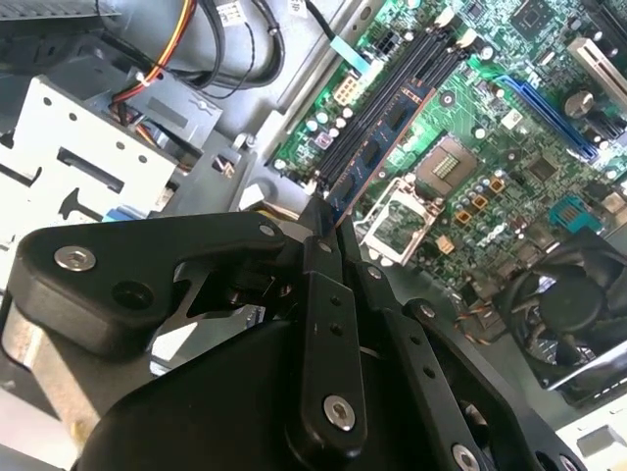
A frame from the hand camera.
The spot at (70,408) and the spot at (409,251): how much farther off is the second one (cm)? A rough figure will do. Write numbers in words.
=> Twenty-eight centimetres
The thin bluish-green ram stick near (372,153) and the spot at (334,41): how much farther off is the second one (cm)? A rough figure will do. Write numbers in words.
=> Eleven centimetres
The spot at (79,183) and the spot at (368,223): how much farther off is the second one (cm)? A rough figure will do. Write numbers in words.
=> Sixteen centimetres
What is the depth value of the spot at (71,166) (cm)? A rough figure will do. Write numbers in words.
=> Seventeen centimetres
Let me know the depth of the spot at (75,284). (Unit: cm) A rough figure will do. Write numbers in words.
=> Six centimetres
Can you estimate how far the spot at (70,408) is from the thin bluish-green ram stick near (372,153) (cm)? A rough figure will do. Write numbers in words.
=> Twelve centimetres
